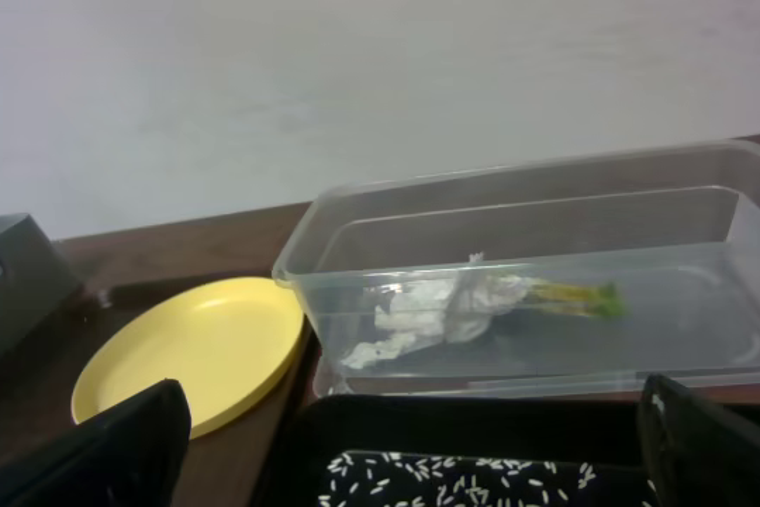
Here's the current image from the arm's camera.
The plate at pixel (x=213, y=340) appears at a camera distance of 40.3 cm.
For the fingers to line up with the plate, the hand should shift 17.1 cm to the left.
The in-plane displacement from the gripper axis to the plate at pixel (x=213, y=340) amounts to 17.1 cm to the left and 16.7 cm down.
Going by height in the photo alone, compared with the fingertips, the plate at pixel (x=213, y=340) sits higher.
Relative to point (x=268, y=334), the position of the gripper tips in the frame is lower.
